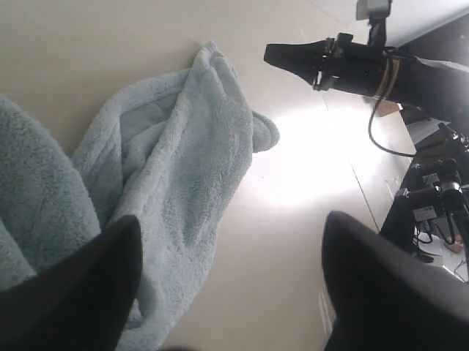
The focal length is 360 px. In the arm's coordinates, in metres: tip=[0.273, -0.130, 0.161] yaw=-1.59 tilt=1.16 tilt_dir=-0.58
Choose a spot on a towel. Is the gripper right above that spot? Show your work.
Towel: at (163, 155)
Spot straight below the gripper: (2, 308)
Gap right in the picture ≈ 0.076 m
Gap up in the picture ≈ 0.127 m
Picture right, in the arm's axes = (cos(yaw), sin(yaw)) = (cos(-1.59), sin(-1.59)) = (-0.019, -1.000)
Picture up, in the arm's axes = (-sin(yaw), cos(yaw)) = (1.000, -0.019)
Move = gap right × picture right + gap up × picture up = 0.076 × (-0.019, -1.000) + 0.127 × (1.000, -0.019) = (0.126, -0.078) m
Goal = tip + move = (0.273, -0.130) + (0.126, -0.078) = (0.399, -0.208) m
Distance to move = √(0.126² + (-0.078)²) = 0.148 m
Lined up (within 0.02 m)? 0.148 ≥ 0.02, so no
